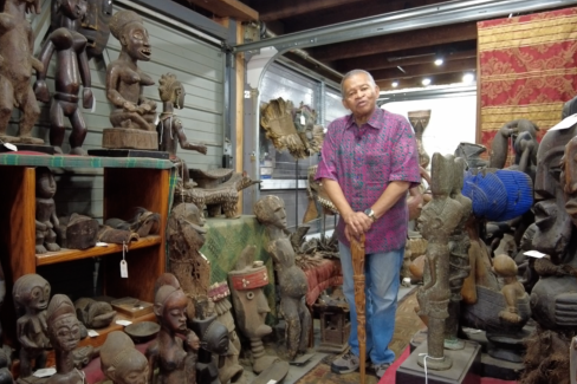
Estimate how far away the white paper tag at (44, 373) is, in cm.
183.1
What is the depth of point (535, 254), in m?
1.69
